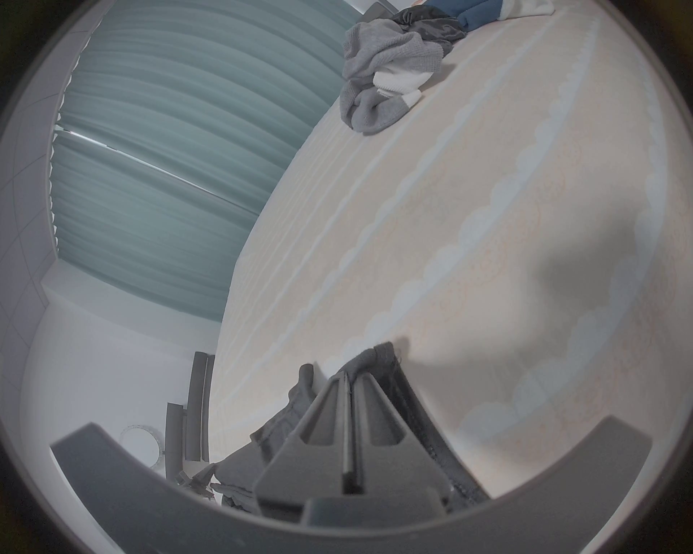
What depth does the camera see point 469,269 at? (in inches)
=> 3.5 in
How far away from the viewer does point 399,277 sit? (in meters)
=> 0.122 m
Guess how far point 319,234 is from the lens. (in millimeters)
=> 243 mm
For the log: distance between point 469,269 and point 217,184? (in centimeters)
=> 167.5 cm
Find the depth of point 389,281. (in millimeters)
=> 128 mm
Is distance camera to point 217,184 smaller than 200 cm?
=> Yes
